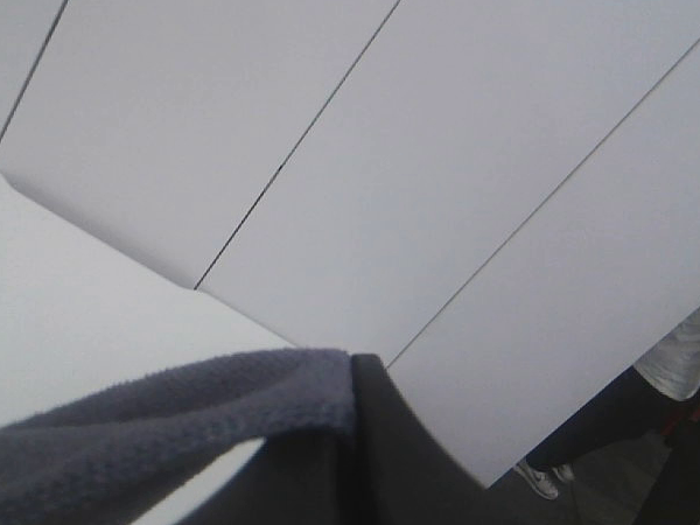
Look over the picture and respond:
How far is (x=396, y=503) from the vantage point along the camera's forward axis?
69 mm

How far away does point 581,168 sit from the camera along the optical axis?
0.628 m

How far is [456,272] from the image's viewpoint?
2.278 ft

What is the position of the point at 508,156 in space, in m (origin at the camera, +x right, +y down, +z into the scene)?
(0.170, -0.113, 0.627)

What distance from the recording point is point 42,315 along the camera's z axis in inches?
23.10

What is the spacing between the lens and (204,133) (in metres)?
0.632

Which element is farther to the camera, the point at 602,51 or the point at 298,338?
the point at 298,338

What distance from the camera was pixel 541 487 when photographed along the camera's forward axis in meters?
1.786

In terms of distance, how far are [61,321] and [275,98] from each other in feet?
1.038

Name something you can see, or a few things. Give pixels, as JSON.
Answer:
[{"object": "person", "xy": [606, 421]}]

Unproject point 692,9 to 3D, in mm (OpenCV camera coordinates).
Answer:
(324, -239, 555)

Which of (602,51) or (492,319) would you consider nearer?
(602,51)

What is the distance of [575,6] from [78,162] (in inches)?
21.53

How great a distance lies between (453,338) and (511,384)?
10.3 cm

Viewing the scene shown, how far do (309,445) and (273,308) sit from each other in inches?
25.68

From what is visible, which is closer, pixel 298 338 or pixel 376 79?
pixel 376 79

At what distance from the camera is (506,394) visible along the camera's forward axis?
0.768m

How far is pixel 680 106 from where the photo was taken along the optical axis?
59.5 centimetres
